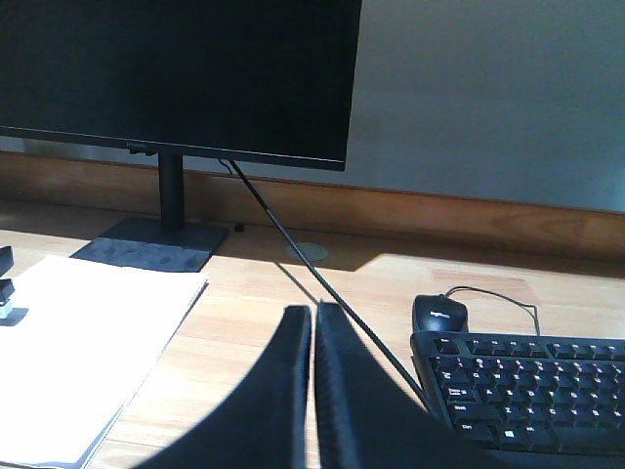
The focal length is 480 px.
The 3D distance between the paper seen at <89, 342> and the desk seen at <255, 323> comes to 0.170 meters.
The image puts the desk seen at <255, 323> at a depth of 0.551 meters.
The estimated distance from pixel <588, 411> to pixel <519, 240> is 0.419 meters.
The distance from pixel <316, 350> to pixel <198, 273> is 0.556 meters.
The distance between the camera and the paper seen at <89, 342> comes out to 0.484 meters.
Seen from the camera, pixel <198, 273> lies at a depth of 0.636 meters.
